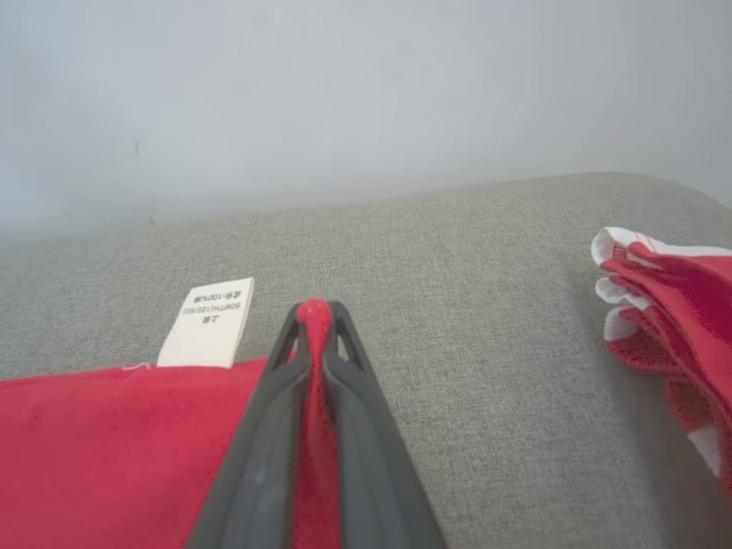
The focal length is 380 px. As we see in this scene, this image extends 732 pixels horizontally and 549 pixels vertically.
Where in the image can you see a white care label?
(208, 324)

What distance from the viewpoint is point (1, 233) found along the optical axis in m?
0.404

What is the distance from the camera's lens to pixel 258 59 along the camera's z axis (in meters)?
0.323

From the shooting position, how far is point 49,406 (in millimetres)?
155

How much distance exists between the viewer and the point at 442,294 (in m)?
0.203

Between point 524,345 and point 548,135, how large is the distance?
300mm

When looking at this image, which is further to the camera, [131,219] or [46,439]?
[131,219]

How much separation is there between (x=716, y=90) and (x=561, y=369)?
391mm

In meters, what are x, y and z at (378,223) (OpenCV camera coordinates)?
(0.008, -0.034, 0.256)

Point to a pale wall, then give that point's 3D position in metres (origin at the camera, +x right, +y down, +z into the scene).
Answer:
[300,99], at (-0.061, -0.159, 0.349)

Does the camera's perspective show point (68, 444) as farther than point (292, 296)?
No

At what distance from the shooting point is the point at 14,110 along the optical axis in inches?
12.66

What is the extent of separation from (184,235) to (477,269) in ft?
0.643

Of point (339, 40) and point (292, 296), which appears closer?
point (292, 296)

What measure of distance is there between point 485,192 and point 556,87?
164mm

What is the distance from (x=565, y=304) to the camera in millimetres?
195

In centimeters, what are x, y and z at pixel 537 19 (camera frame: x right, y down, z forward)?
(13.9, -20.6, 32.7)

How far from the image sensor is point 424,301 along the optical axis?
0.199m

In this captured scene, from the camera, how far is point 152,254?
24.1 centimetres
